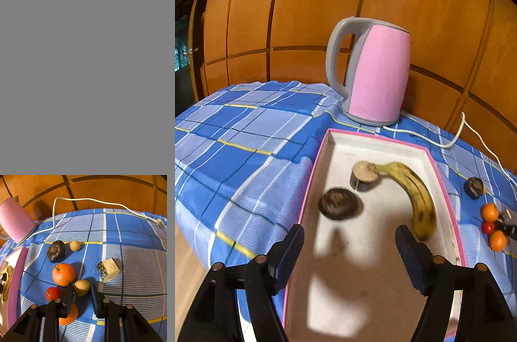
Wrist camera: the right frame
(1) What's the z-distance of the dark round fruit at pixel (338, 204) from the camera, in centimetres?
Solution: About 17.0 centimetres
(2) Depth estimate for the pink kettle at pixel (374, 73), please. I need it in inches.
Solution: About 10.7 inches
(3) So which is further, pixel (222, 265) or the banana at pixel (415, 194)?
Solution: The banana at pixel (415, 194)
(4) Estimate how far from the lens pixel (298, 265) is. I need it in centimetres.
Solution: About 13.3 centimetres
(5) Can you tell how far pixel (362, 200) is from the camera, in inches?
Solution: About 8.1 inches
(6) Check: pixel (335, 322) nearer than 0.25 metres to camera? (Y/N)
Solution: Y
